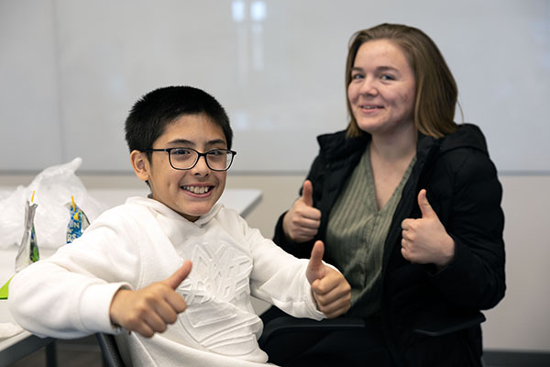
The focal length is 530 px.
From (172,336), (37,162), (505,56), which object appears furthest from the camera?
(37,162)

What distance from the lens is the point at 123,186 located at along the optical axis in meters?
3.11

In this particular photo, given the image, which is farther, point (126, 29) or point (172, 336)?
point (126, 29)

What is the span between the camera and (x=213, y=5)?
291 cm

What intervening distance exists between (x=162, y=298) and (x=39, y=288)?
0.71 ft

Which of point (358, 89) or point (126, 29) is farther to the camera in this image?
point (126, 29)

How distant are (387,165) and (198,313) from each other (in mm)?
905

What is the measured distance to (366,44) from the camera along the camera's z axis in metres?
1.71

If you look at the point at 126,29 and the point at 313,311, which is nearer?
the point at 313,311

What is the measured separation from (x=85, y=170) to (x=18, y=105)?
0.58 metres

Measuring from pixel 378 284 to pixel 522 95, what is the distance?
1632 mm

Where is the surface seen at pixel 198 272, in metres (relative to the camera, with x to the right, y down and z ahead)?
(-0.16, 0.19, 1.13)

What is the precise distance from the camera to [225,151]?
1155 millimetres

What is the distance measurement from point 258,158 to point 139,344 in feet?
6.61

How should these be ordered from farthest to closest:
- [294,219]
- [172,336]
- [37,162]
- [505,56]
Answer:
[37,162], [505,56], [294,219], [172,336]

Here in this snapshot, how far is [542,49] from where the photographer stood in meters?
2.66

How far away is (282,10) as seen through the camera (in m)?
2.85

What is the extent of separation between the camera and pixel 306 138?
293cm

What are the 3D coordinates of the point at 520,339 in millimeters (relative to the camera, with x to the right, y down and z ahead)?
(1306, 827, 2832)

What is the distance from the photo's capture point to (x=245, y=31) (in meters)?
2.90

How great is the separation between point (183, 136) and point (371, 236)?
76cm

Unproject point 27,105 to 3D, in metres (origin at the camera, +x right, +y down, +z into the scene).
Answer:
(-1.48, -0.46, 3.18)

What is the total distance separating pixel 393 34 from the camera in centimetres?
168
